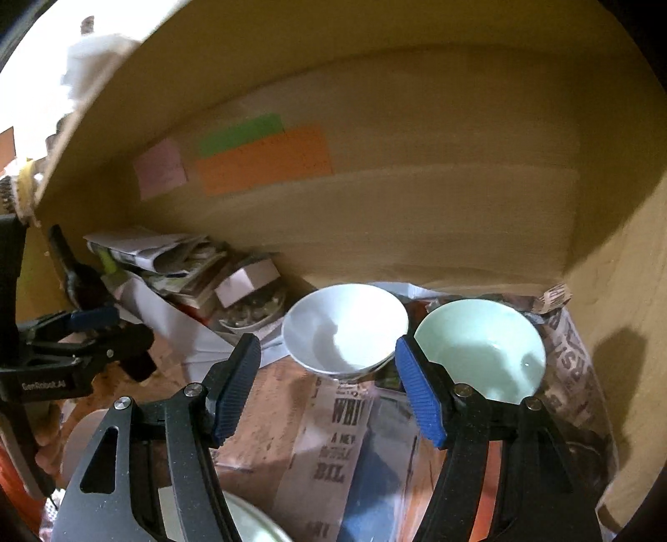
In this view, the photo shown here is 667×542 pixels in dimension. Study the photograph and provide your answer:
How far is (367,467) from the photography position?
18.6cm

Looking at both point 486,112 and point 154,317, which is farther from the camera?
point 154,317

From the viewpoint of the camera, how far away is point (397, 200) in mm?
284

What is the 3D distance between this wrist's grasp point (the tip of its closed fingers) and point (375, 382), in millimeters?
170

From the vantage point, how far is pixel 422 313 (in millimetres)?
331

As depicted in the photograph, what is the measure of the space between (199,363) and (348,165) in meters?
0.333

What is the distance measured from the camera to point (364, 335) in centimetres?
32.2

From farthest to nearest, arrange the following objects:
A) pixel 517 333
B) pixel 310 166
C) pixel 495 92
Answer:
pixel 310 166
pixel 517 333
pixel 495 92

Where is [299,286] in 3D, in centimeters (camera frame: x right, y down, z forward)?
(-4.0, 1.4, 39.8)

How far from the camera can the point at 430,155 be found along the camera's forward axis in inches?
9.47

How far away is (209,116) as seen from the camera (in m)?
0.278

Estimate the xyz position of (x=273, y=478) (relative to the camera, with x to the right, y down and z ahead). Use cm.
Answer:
(-4.9, 19.0, 18.5)

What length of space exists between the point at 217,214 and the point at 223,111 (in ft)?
0.532

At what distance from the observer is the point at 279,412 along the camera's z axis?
10.08 inches

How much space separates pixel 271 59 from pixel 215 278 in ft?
0.996

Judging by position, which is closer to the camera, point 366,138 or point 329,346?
point 366,138

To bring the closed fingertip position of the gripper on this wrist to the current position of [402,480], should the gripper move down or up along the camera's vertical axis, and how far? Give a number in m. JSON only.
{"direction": "down", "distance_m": 0.141}

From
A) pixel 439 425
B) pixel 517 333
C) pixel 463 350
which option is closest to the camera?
pixel 439 425

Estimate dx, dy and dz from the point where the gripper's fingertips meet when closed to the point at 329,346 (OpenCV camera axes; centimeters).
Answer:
(0.4, 5.3, 19.6)

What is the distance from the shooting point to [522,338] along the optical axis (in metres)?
0.212

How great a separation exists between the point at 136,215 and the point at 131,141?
178 mm

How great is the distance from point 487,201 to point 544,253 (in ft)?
0.371

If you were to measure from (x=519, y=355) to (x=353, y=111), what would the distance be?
319mm

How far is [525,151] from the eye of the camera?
0.193 meters

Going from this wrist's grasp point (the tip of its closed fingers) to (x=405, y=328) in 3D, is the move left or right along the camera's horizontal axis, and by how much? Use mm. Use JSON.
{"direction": "right", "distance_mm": 86}

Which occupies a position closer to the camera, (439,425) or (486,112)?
(439,425)

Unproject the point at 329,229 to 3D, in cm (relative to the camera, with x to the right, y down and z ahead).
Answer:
(0.6, -6.2, 33.4)
